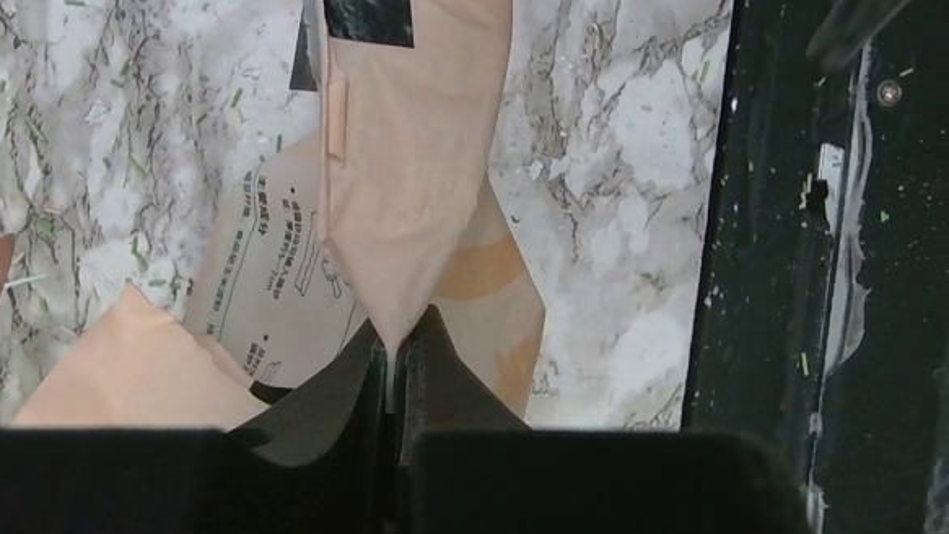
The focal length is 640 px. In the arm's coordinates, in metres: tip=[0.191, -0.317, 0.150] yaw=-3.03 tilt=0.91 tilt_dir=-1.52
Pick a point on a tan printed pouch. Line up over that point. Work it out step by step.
Tan printed pouch: at (396, 166)
Where the gripper would land: (391, 290)
Error right in the image ≈ -0.003 m
Error up in the image ≈ 0.031 m
Image right, in the arm's axes = (cos(yaw), sin(yaw)) = (cos(-3.03), sin(-3.03)) = (-0.994, -0.111)
Image up, in the arm's axes = (-sin(yaw), cos(yaw)) = (0.111, -0.994)
Move = error right × image right + error up × image up = -0.003 × (-0.994, -0.111) + 0.031 × (0.111, -0.994) = (0.006, -0.030) m
Target = tip + move = (0.191, -0.317) + (0.006, -0.030) = (0.197, -0.347) m
Length of the move = √(0.006² + (-0.030)²) = 0.031 m
Already lined up (within 0.02 m)? 0.031 ≥ 0.02, so no
